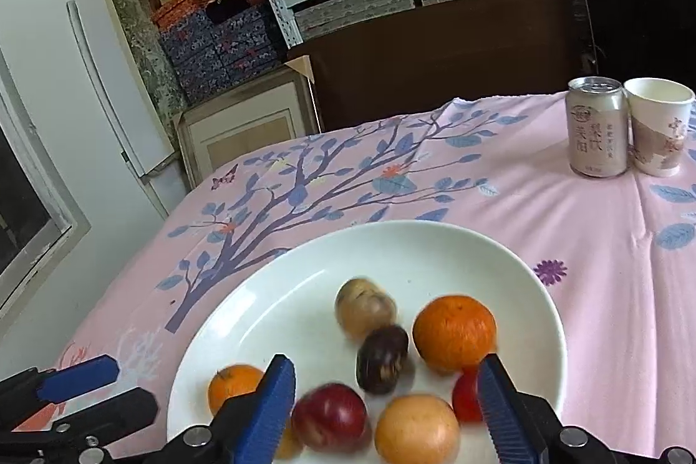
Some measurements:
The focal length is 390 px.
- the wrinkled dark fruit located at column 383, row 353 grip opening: 28 millimetres
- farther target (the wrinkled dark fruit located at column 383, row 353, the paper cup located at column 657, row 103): the paper cup
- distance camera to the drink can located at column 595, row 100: 288 millimetres
